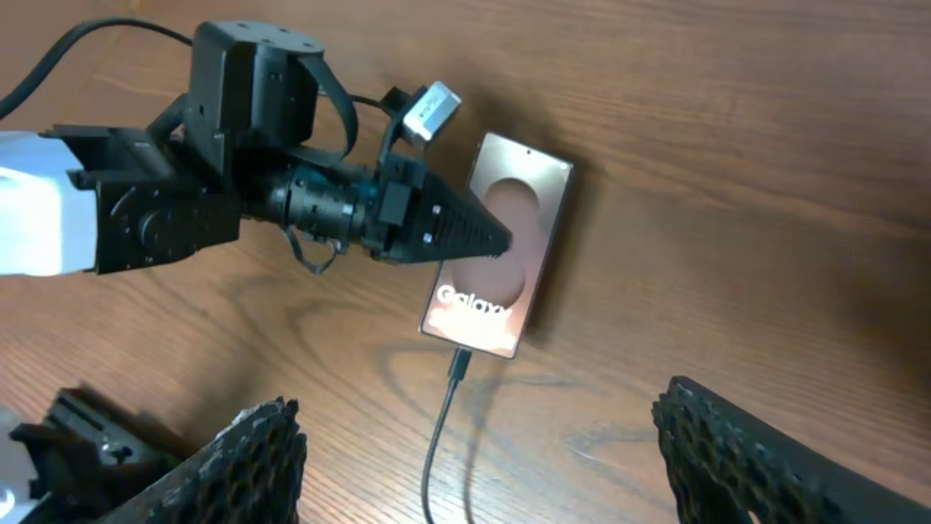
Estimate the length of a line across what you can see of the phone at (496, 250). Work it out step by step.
Actual span ≈ 16.6 cm
Opposite edges: (465, 345), (530, 149)
Span in the image = √((530 - 465)² + (345 - 149)²) = 206 px
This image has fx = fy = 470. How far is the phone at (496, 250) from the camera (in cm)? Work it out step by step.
Distance from the camera = focal length · actual span / span in the image = 470 · 16.6 / 206 = 37.9 cm
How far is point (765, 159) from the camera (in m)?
0.397
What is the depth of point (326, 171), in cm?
31.3
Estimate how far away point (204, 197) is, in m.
0.269
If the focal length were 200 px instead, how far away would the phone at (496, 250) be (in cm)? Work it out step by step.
Distance from the camera = focal length · actual span / span in the image = 200 · 16.6 / 206 = 16.1 cm
